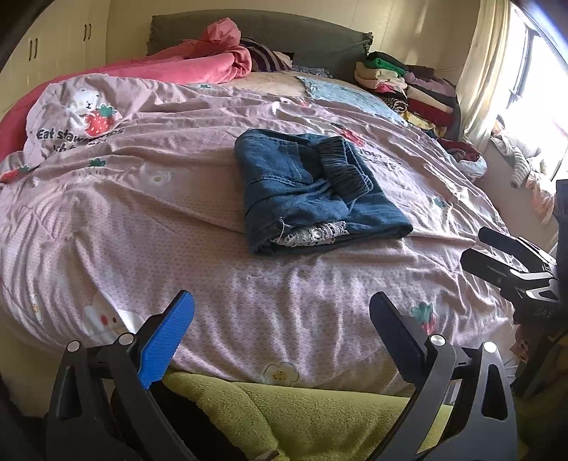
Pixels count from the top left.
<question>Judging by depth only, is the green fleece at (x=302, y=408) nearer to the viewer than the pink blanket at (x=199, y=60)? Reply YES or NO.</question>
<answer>YES</answer>
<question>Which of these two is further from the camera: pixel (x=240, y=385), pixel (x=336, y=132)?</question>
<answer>Depth comparison of pixel (x=240, y=385) and pixel (x=336, y=132): the farther is pixel (x=336, y=132).</answer>
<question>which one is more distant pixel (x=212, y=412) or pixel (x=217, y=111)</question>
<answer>Given pixel (x=212, y=412) and pixel (x=217, y=111), the farther one from the lens is pixel (x=217, y=111).</answer>
